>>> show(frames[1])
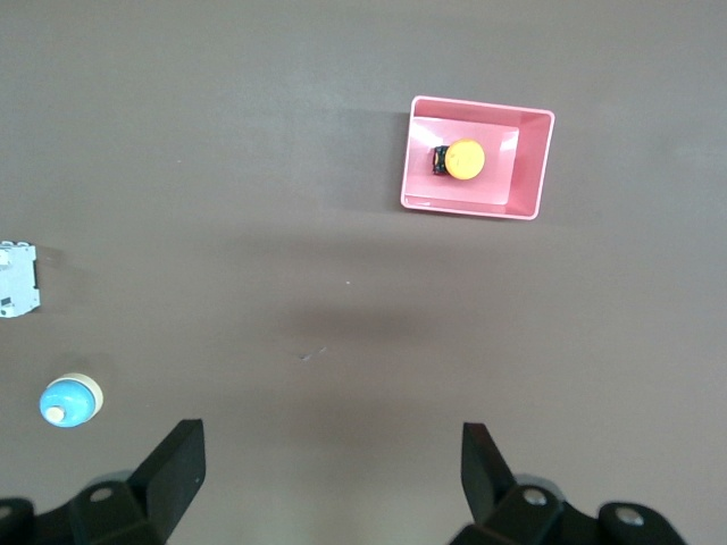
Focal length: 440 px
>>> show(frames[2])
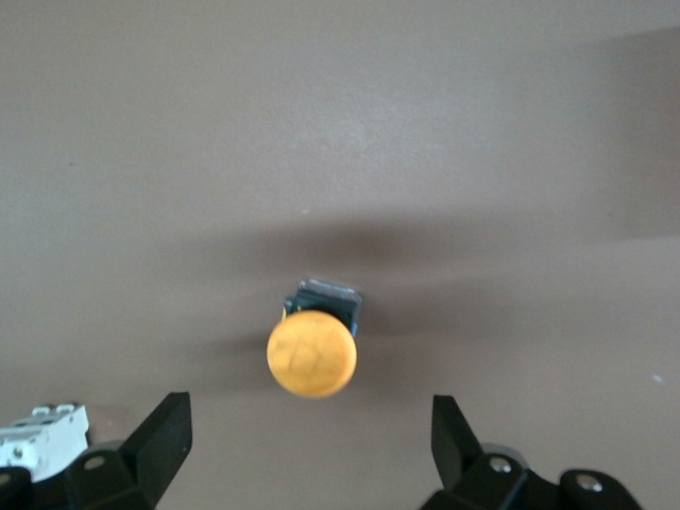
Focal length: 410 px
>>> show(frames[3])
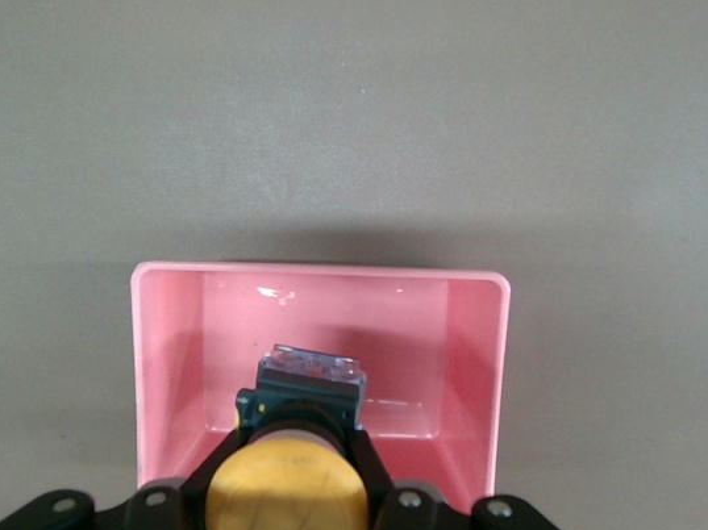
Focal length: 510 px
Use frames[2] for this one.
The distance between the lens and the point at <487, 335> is 0.250 m.
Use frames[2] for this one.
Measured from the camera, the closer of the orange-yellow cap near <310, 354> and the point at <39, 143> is the orange-yellow cap near <310, 354>.
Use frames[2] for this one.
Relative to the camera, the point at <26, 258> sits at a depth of 0.259 m.
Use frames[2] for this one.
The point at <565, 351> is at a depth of 0.249 m.
